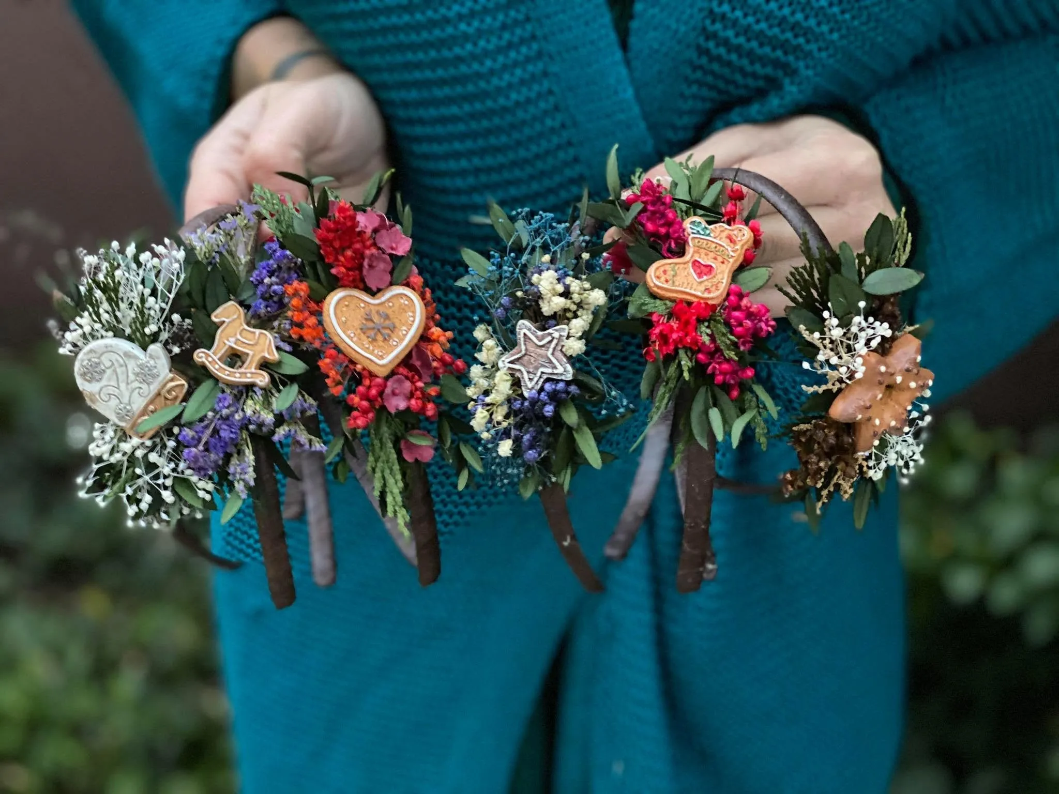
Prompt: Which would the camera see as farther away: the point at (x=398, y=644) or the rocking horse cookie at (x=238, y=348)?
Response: The point at (x=398, y=644).

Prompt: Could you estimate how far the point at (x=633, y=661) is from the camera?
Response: 114 cm.

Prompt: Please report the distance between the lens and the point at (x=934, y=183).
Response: 101 cm.

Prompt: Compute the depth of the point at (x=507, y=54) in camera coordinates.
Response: 93 cm.

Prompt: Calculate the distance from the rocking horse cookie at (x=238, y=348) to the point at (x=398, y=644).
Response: 39 cm.

